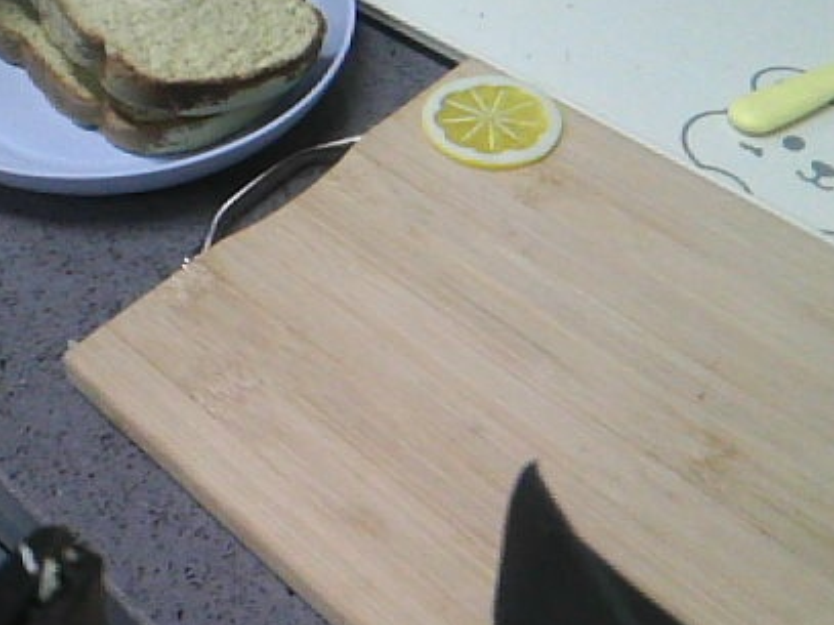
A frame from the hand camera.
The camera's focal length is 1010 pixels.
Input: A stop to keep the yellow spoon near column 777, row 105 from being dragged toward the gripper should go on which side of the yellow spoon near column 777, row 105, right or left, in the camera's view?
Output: Left.
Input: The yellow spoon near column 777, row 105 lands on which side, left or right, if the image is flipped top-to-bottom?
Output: Right.
